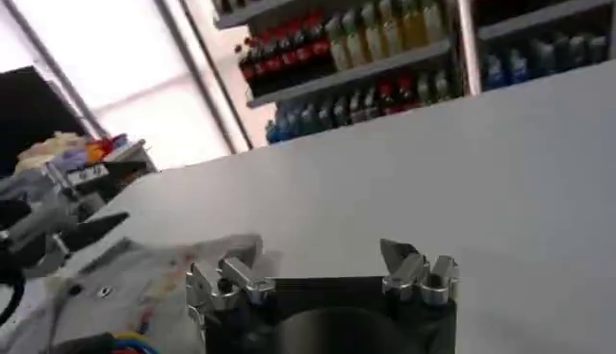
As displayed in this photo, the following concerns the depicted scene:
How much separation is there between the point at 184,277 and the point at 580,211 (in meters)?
0.409

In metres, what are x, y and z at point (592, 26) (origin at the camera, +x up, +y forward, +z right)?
(0.552, 1.116, 0.990)

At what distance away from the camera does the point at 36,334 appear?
1.251 feet

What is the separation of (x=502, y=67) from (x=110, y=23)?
246.9cm

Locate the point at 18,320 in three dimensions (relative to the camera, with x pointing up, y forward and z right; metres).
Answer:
(-0.191, 0.440, -0.407)

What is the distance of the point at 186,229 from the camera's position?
0.496 metres

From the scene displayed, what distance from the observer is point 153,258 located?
1.431ft

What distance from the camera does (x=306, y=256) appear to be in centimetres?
34.2

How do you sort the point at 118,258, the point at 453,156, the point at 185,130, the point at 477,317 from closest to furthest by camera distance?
1. the point at 477,317
2. the point at 453,156
3. the point at 118,258
4. the point at 185,130

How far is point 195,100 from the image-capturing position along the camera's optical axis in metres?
2.375

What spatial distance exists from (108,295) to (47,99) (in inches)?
54.22

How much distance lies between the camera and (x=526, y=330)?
0.208 meters

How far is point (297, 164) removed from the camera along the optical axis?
1.807 ft

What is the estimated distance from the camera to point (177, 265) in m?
0.407

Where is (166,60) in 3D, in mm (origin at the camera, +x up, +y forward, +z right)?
(875, 2253, -1030)

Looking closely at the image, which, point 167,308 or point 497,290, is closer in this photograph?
point 497,290

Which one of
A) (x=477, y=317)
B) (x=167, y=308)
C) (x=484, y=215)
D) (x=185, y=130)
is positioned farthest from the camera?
(x=185, y=130)

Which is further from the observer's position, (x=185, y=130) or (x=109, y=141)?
(x=185, y=130)

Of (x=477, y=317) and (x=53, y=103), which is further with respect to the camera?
(x=53, y=103)

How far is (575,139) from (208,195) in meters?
0.534

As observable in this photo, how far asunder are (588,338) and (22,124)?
5.554ft

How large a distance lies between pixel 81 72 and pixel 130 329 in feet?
9.593

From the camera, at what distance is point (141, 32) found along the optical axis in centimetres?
219.2
